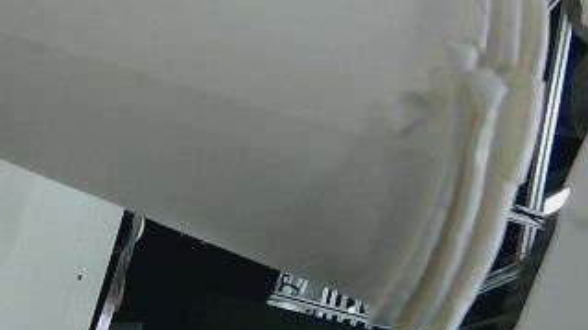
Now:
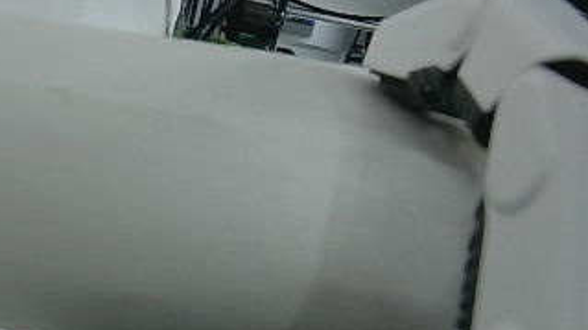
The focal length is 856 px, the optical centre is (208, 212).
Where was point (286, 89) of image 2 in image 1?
moved
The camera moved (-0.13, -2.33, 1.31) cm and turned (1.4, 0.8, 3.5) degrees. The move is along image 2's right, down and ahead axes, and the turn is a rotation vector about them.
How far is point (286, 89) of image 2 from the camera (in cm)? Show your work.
In image 1: it moved, so can't triangulate
Depth: about 13.7 cm
